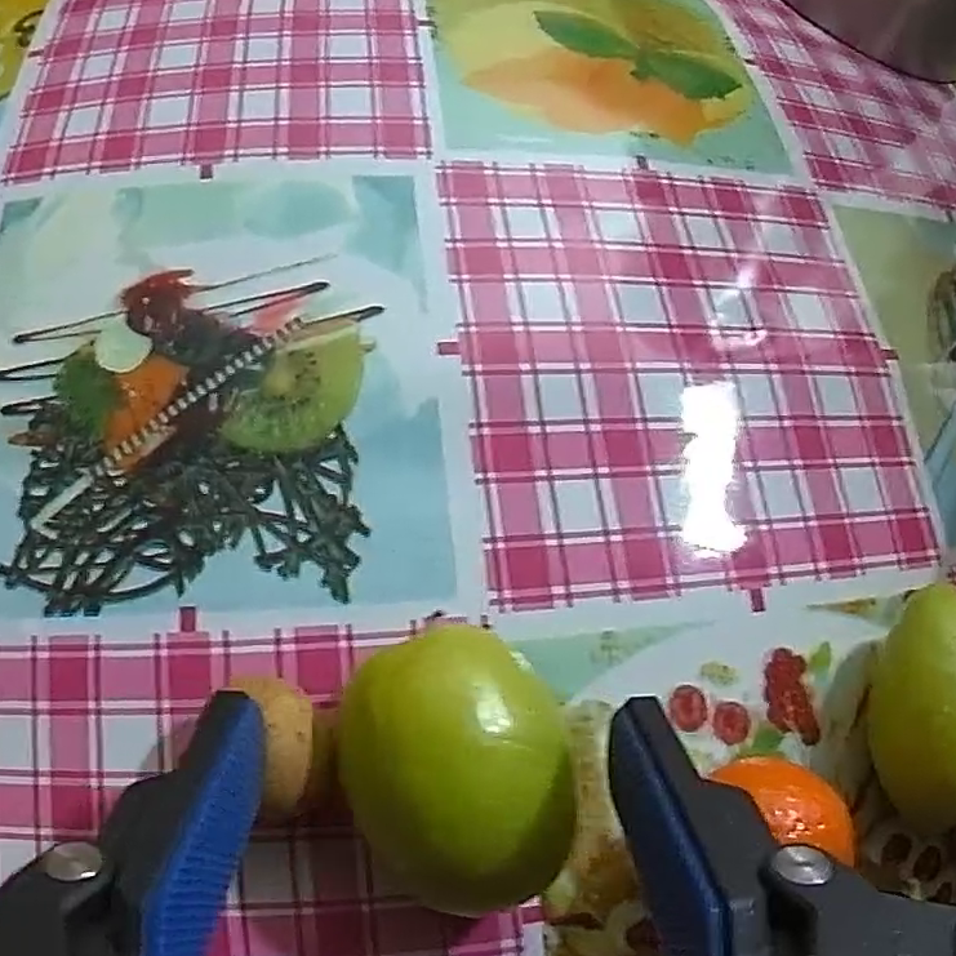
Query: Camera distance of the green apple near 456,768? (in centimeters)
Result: 11.5 cm
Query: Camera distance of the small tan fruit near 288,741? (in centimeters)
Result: 12.7 cm
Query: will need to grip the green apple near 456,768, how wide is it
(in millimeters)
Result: 38 mm
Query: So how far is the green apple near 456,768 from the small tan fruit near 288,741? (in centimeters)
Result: 3.0 cm
